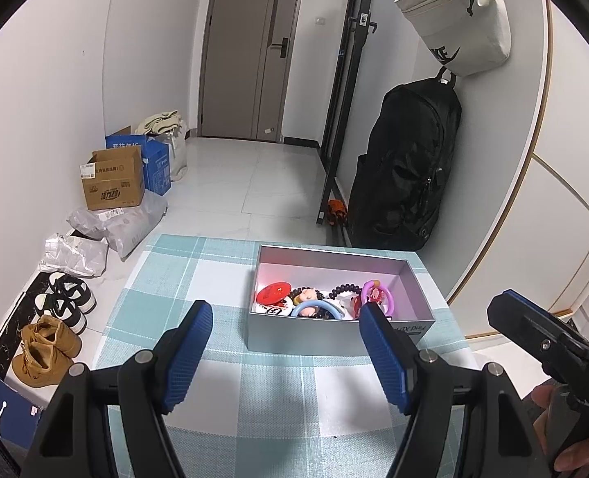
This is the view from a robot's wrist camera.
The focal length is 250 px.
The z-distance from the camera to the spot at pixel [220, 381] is 8 inches.
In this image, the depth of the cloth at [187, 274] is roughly 12 inches.
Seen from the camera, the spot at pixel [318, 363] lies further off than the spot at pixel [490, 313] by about 5 inches.
